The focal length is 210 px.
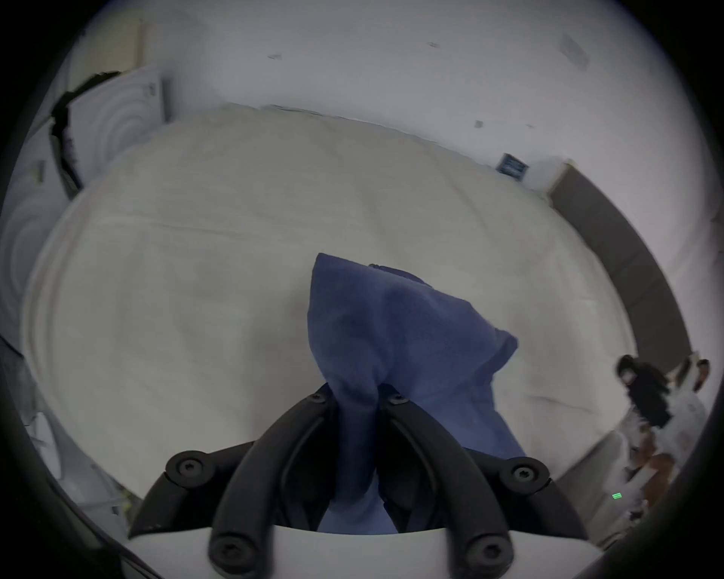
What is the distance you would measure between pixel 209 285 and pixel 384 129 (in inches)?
32.91

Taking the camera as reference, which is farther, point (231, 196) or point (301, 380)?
point (231, 196)

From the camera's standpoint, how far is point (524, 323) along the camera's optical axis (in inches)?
10.81

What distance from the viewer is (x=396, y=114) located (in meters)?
0.74

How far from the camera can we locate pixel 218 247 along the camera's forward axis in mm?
218

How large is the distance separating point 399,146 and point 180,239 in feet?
2.10

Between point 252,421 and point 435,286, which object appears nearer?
point 252,421

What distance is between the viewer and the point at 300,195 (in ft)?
0.98

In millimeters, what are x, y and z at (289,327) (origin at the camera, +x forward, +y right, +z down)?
(192, -69, 34)

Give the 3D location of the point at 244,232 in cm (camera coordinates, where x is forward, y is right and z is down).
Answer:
(23.8, -14.9, -7.4)

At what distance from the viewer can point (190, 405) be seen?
12.9cm

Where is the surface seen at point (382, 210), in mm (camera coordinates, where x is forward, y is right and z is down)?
(320, 32, -125)

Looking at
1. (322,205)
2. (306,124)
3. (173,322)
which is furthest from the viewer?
(306,124)

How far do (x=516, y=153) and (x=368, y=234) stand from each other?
1.16 m

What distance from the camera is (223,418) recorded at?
0.439 feet

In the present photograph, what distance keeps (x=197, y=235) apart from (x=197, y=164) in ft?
0.77

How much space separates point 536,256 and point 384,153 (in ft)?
1.51

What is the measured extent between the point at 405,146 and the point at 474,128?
1.722ft

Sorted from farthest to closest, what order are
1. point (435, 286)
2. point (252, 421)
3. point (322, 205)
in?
point (322, 205) → point (435, 286) → point (252, 421)

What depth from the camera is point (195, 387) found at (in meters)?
0.14

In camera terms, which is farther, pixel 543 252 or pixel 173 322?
pixel 543 252

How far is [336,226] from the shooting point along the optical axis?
0.28 meters

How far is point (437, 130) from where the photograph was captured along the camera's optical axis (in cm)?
78.4
